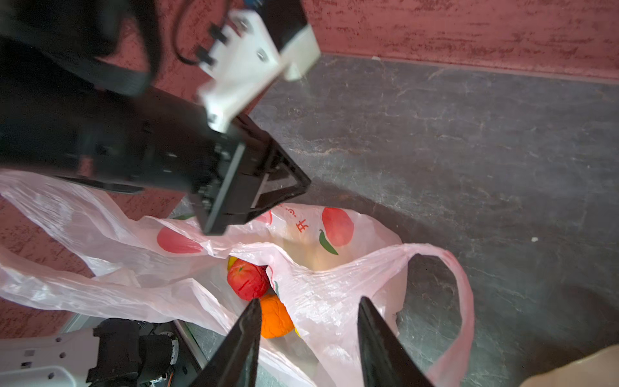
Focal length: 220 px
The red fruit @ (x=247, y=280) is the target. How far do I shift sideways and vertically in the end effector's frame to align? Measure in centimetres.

8.9 to the left / 19.0 down

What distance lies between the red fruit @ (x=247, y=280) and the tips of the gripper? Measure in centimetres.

28.0

